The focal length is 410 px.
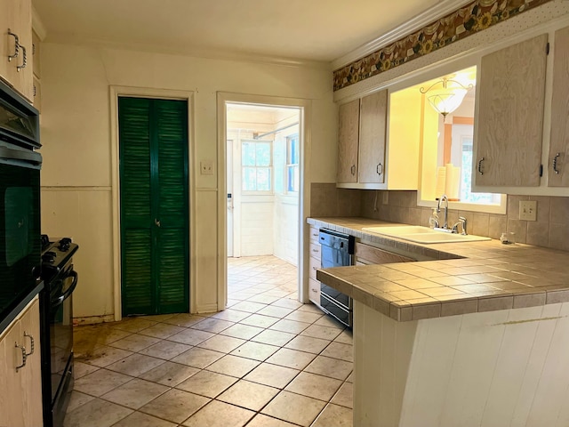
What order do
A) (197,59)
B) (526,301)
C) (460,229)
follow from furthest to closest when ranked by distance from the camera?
1. (197,59)
2. (460,229)
3. (526,301)

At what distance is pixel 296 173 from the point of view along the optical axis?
19.8 feet

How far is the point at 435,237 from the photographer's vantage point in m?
2.97

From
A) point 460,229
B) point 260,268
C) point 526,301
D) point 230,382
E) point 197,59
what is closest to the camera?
point 526,301

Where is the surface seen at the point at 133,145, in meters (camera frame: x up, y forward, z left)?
(0.60, 3.57, 1.33)

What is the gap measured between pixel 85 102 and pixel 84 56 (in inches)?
14.9

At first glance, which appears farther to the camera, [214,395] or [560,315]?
[214,395]

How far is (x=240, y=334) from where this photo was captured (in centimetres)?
328

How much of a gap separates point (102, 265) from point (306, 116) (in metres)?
2.34

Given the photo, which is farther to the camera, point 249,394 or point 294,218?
point 294,218

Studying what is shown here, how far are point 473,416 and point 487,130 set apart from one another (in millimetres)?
1577

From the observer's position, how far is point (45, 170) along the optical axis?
333 cm

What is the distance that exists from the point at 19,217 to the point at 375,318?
124cm

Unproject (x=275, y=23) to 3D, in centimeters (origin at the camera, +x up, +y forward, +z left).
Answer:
(142, 303, 7)

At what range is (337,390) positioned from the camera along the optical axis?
243 centimetres

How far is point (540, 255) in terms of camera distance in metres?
2.08

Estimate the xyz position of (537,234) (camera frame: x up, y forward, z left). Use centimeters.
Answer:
(-12, 239, -149)

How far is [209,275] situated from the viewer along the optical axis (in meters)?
3.80

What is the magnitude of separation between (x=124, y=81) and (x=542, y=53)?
3039 mm

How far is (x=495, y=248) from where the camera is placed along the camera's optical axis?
7.61 ft

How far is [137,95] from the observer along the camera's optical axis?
11.6ft

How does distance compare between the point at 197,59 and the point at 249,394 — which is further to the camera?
the point at 197,59

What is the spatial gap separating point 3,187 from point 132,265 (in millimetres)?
2626
